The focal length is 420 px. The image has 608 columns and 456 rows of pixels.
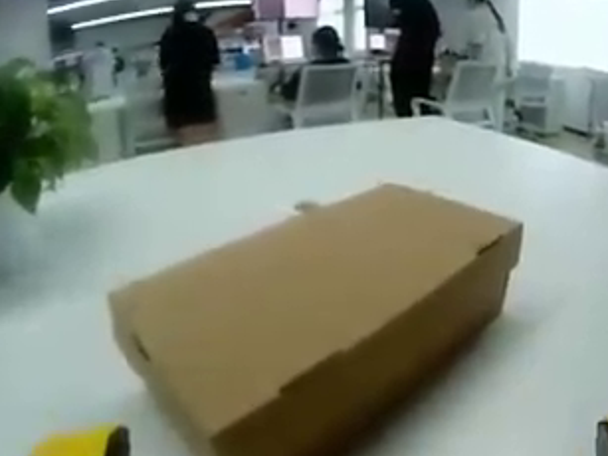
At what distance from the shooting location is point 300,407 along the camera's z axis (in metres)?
0.196

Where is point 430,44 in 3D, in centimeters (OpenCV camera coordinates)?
(97.6, -149.0, 303.4)

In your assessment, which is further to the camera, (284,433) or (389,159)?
(389,159)

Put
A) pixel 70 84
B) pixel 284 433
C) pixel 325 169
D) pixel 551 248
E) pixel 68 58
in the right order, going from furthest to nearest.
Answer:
1. pixel 68 58
2. pixel 325 169
3. pixel 70 84
4. pixel 551 248
5. pixel 284 433

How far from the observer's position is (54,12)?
4838 millimetres

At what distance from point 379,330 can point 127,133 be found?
10.413ft

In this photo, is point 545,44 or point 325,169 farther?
point 545,44

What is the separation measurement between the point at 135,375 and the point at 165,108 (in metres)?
2.797

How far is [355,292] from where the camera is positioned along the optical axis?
0.834 feet

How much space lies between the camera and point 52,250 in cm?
56.4

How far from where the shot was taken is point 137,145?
3.019m

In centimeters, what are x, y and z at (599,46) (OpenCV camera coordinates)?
(344.2, -226.4, 376.7)

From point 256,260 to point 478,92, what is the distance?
2953 millimetres

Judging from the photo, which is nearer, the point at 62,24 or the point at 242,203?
the point at 242,203

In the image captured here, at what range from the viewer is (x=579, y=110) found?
414.5 cm

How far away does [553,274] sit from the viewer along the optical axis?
404mm

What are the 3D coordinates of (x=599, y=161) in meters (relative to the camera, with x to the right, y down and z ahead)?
(1.910, -0.463, 2.225)

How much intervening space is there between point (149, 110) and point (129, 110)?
16.3 cm

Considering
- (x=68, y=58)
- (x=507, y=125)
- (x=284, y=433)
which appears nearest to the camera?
(x=284, y=433)

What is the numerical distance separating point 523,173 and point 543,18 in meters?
5.230

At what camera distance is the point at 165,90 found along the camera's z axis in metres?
2.728

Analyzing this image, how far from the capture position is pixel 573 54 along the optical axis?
4.107 meters

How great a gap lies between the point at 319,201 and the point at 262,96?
267.2 centimetres
